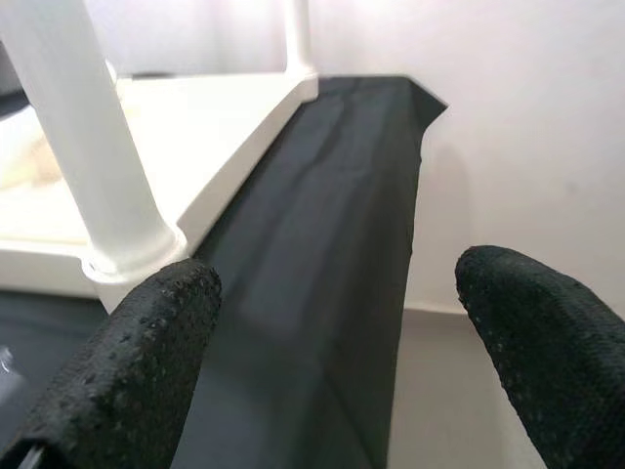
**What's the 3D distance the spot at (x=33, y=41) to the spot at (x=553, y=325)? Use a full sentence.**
The actual distance between the spot at (x=33, y=41) and the spot at (x=553, y=325) is close to 23.8 cm.

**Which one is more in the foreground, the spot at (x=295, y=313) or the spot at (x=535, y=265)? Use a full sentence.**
Between the spot at (x=295, y=313) and the spot at (x=535, y=265), the one closer to the camera is the spot at (x=535, y=265).

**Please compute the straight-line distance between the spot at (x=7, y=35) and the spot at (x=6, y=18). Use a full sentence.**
The actual distance between the spot at (x=7, y=35) and the spot at (x=6, y=18) is close to 0.8 cm.

